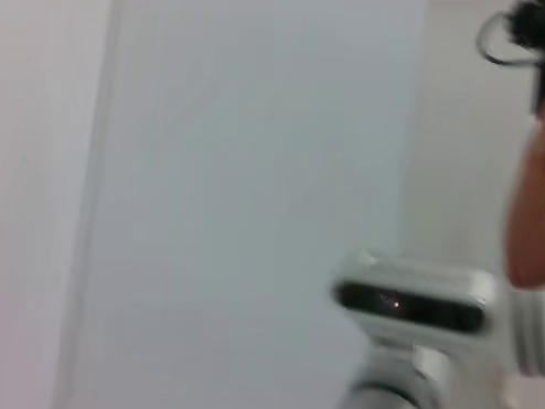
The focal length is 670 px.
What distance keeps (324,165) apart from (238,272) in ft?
0.537

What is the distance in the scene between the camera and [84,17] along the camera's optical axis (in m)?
0.734

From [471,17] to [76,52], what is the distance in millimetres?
1211

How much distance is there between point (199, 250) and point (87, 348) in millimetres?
176

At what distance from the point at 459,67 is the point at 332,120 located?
0.996 metres

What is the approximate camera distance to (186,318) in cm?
79.5

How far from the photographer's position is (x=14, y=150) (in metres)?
0.632

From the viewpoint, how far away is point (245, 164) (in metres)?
0.804

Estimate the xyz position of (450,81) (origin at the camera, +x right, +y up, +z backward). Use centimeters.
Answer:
(44.4, 30.9, -169.1)

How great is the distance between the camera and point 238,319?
79.1 centimetres

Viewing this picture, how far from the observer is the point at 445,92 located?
1689 millimetres

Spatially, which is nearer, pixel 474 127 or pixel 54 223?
pixel 54 223

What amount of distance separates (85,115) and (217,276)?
0.789 ft

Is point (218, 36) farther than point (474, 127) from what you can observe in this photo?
No

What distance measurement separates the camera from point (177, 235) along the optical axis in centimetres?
80.3

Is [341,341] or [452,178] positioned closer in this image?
[341,341]

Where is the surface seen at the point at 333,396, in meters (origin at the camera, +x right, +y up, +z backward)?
(0.071, -0.222, -0.778)

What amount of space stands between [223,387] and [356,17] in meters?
0.467

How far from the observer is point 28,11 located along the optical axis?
626 millimetres

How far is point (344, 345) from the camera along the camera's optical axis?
0.782 m

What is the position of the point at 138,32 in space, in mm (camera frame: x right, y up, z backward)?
(-163, 209, -819)
